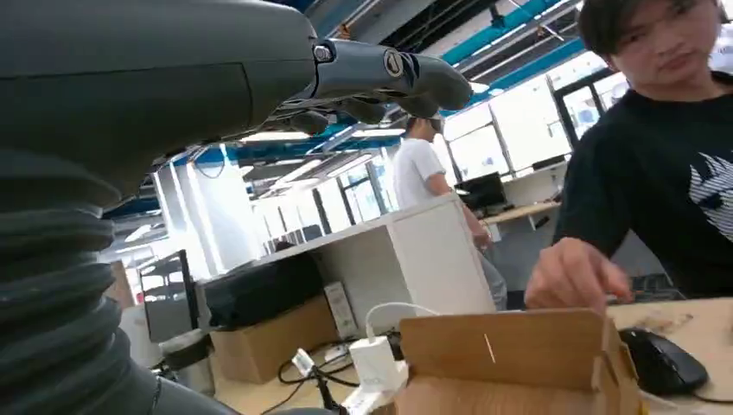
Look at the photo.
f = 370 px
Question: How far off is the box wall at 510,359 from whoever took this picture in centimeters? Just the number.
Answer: 30.9

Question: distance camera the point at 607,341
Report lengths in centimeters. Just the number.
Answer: 24.7

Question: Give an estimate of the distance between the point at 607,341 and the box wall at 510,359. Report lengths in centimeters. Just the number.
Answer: 8.3

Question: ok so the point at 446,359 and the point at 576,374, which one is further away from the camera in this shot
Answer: point at 446,359

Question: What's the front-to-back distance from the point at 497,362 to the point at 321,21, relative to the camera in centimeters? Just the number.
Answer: 253.3

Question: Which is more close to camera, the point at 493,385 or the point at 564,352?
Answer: point at 564,352

